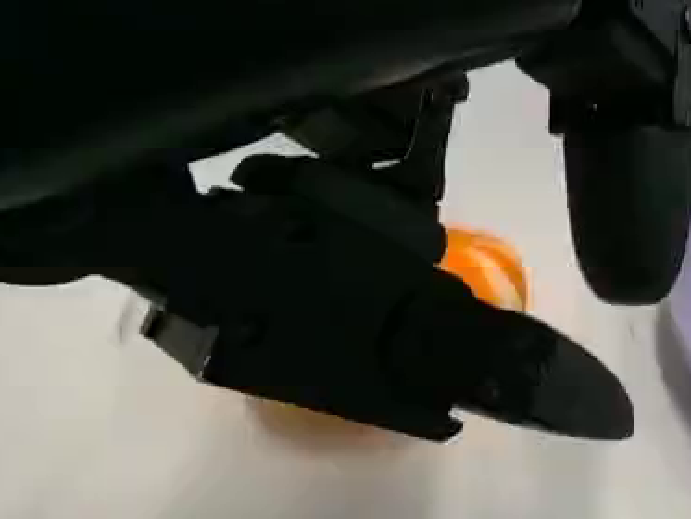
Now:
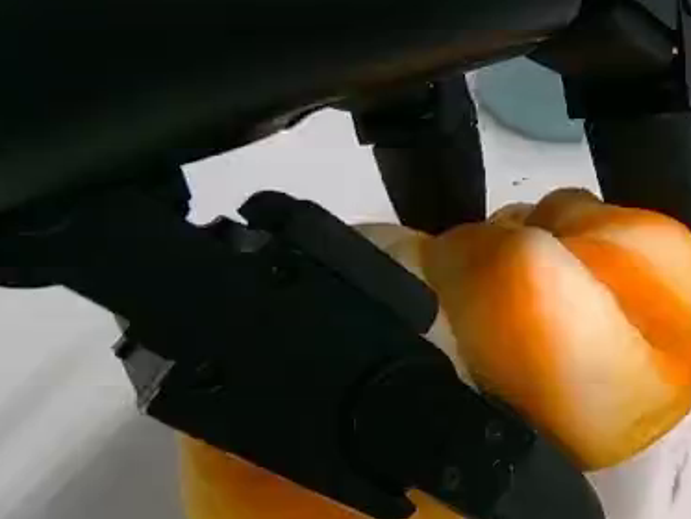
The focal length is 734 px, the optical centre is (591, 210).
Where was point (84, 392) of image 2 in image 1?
[61, 353]
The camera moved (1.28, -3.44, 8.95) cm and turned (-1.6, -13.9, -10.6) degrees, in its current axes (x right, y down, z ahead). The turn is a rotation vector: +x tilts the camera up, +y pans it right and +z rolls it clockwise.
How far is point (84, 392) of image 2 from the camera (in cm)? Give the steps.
In image 1: (61, 353)
Lens distortion: too large to triangulate
Depth ≈ 18.7 cm
